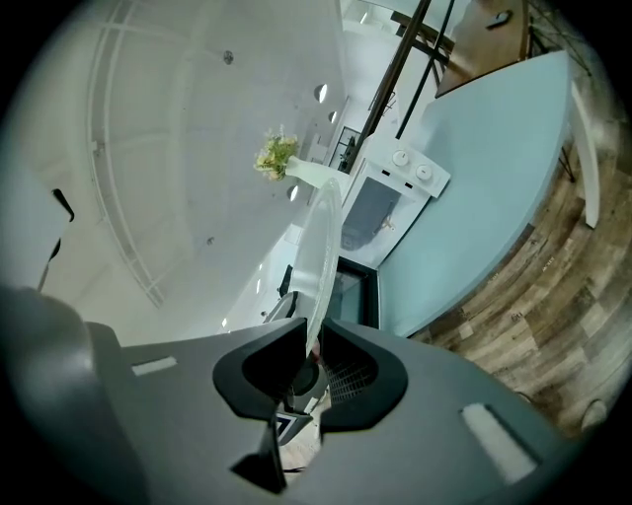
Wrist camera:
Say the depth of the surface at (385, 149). roughly 0.31 metres
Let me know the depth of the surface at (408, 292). roughly 0.36 metres
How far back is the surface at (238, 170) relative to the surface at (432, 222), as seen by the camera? roughly 2.94 metres
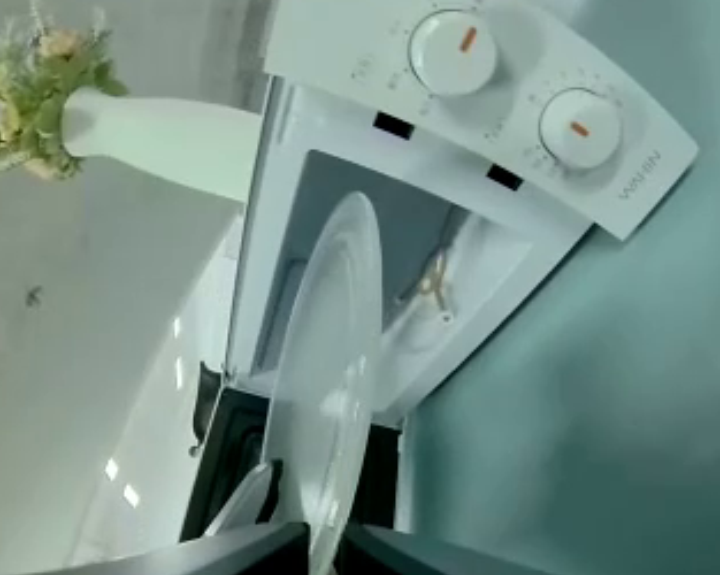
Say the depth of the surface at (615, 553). roughly 0.13 metres
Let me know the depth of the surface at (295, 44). roughly 0.16 metres
